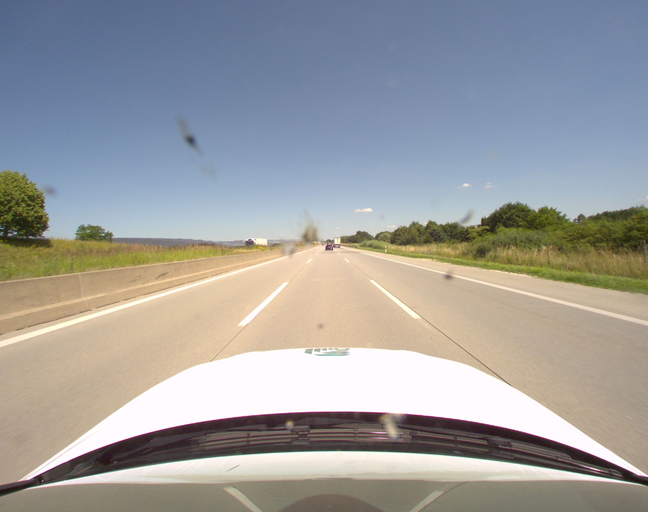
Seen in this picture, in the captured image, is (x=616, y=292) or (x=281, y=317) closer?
(x=281, y=317)

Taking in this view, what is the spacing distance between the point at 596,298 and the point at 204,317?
31.8ft

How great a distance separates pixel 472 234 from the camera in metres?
65.7

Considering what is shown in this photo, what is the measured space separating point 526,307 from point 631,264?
392 inches

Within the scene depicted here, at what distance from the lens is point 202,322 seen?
5660 millimetres

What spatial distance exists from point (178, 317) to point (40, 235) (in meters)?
40.9

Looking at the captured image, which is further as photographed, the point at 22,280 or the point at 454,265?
the point at 454,265

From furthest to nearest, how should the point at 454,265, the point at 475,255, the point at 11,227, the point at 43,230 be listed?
1. the point at 43,230
2. the point at 11,227
3. the point at 475,255
4. the point at 454,265

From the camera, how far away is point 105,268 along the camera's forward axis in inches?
313

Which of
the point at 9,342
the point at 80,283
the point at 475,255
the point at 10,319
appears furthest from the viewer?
the point at 475,255

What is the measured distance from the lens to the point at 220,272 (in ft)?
50.1

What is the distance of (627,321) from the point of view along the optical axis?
530cm

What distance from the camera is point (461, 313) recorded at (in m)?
6.00

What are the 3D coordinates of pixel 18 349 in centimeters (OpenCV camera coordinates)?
(-462, 139, 427)

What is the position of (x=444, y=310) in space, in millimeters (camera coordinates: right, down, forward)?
(2704, 1186, 6316)

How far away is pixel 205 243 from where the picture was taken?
1531 cm

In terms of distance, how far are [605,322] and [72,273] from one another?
11.3 metres

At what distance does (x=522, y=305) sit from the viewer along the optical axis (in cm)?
664

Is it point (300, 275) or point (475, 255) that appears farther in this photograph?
point (475, 255)

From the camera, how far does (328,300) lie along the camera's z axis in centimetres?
756

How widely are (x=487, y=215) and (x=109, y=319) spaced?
79585 millimetres

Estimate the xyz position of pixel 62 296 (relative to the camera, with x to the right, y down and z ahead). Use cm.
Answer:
(-589, 89, 631)

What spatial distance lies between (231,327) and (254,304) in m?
1.97
